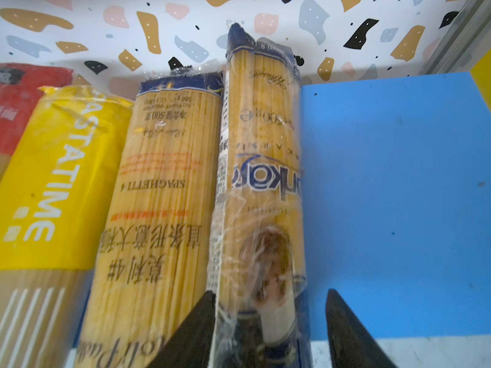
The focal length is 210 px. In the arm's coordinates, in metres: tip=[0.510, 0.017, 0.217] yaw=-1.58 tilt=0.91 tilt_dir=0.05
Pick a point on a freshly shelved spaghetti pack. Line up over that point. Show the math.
Freshly shelved spaghetti pack: pixel (260, 143)
Spot straight below the gripper: (270, 299)
Error right in the image ≈ -0.007 m
Error up in the image ≈ 0.090 m
Image right, in the arm's axes = (cos(yaw), sin(yaw)) = (cos(-1.58), sin(-1.58)) = (-0.009, -1.000)
Image up, in the arm's axes = (-sin(yaw), cos(yaw)) = (1.000, -0.009)
Move = error right * image right + error up * image up = -0.007 * (-0.009, -1.000) + 0.090 * (1.000, -0.009) = (0.090, 0.006) m
Target = tip + move = (0.510, 0.017) + (0.090, 0.006) = (0.600, 0.023) m
Length of the move = sqrt(0.090^2 + 0.006^2) = 0.090 m
Lined up before moving (within 0.02 m)? 0.090 >= 0.02, so no
